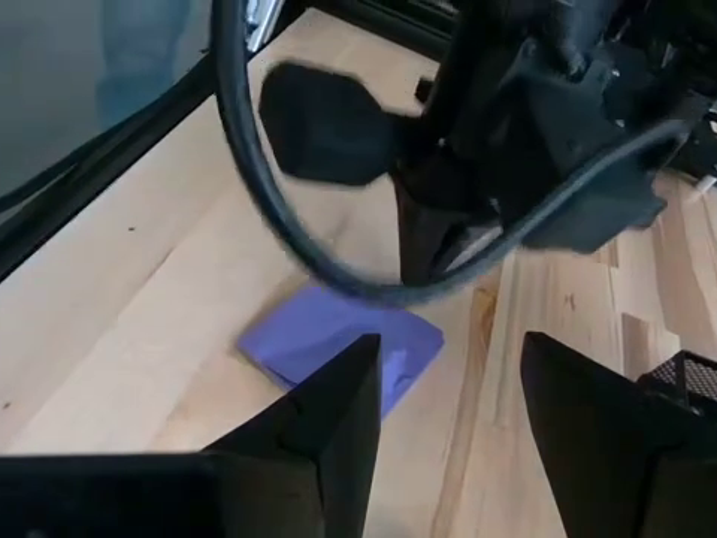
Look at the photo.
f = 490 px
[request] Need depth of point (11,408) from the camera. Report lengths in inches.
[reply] 8.0 inches
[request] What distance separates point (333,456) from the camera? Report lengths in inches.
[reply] 2.5 inches
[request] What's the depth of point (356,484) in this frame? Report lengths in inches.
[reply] 3.1 inches
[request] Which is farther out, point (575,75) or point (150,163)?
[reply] Point (150,163)
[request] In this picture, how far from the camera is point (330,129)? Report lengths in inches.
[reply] 6.6 inches
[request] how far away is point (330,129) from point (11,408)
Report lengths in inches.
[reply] 6.5 inches
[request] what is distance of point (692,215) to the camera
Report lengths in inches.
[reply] 15.9 inches
